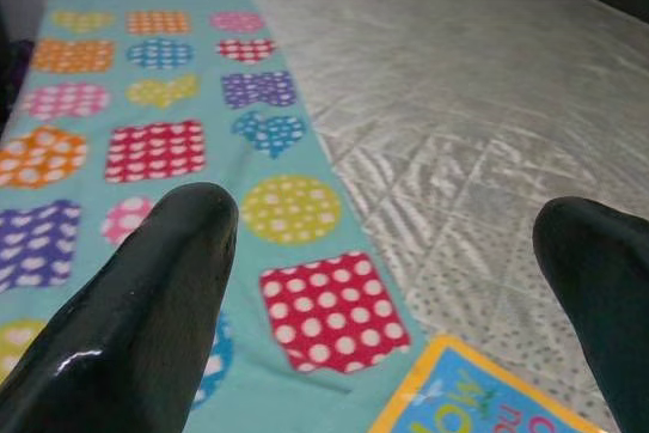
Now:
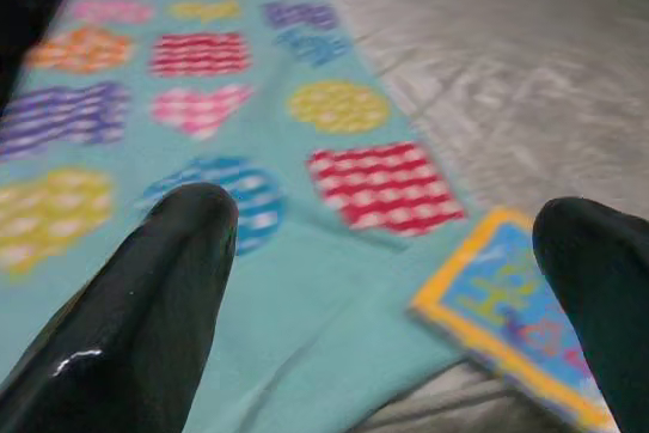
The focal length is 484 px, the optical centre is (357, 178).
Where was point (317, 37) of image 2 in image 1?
[276, 117]
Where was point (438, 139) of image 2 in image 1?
[388, 242]
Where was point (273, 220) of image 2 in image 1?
[220, 365]
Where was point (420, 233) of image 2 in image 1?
[364, 369]
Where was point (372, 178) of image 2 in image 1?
[321, 301]
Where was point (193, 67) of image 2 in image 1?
[148, 169]
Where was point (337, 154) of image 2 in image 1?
[287, 273]
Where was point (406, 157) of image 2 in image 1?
[356, 270]
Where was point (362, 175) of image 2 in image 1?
[311, 297]
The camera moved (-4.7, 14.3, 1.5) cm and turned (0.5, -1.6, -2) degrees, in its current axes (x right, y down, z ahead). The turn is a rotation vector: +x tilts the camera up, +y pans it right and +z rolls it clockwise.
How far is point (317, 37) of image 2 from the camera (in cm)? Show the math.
Match in image 1: (276, 117)
Lens distortion: small
Without the rotation = (276, 117) rotated by (-0.5, 1.6, 2) degrees = (292, 119)
Parallax in y = 119 - 37 = 82 px
Pixels from centre = 119 - 178 = -59 px
Depth = (focal length × move down - pixels from centre × move ahead) / parallax = (484 × 14.3 - (-59) × 1.5) / 82 = (6921.2 - (-88.5)) / 82 = 7009.7 / 82 = 85.5 cm
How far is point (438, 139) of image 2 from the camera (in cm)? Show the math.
Match in image 1: (388, 242)
Lens distortion: small
Without the rotation = (388, 242) rotated by (-0.5, 1.6, 2) degrees = (399, 248)
Parallax in y = 248 - 139 = 109 px
Pixels from centre = 248 - 178 = 70 px
Depth = (focal length × move down - pixels from centre × move ahead) / parallax = (484 × 14.3 - 70 × 1.5) / 109 = (6921.2 - 105) / 109 = 6816.2 / 109 = 62.5 cm
